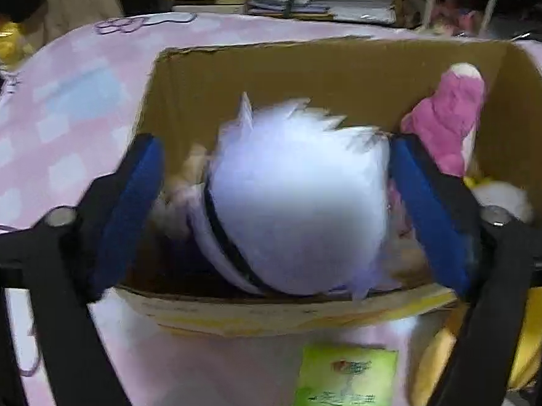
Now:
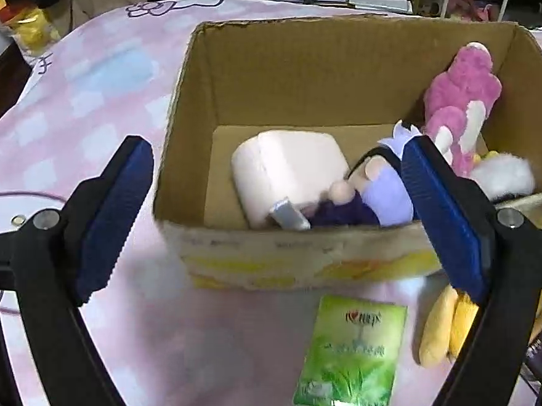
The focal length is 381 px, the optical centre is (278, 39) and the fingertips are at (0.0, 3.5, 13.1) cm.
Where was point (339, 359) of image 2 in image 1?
out of view
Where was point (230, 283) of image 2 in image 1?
[204, 332]
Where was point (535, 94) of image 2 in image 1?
[532, 118]
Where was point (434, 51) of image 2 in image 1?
[421, 73]
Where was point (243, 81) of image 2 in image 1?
[212, 111]
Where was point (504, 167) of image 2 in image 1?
[499, 195]
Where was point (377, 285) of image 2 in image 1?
[365, 327]
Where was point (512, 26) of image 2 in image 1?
[505, 44]
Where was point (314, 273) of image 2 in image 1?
[296, 325]
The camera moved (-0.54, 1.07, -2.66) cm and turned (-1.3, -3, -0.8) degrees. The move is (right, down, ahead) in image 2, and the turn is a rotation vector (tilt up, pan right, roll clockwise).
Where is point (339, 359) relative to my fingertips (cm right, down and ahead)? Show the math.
Same point in image 1: out of view, so can't triangulate
Estimated depth ≈ 15.0 cm
Right of the camera ≈ 3.3 cm
Down from the camera ≈ 17.4 cm
Offset = (right, down, depth) - fingertips = (3.3, 17.4, 15.0) - (0.0, 3.5, 13.1) = (3.3, 13.9, 1.9) cm
Between the fingers? no
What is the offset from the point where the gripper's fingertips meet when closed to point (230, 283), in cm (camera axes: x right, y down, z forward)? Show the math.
Same point in image 1: (204, 332)
Lens distortion: too large to triangulate
Estimated depth ≈ 19.0 cm
Right of the camera ≈ -2.8 cm
Down from the camera ≈ 14.4 cm
Offset = (right, down, depth) - fingertips = (-2.8, 14.4, 19.0) - (0.0, 3.5, 13.1) = (-2.8, 10.9, 5.9) cm
Between the fingers? no
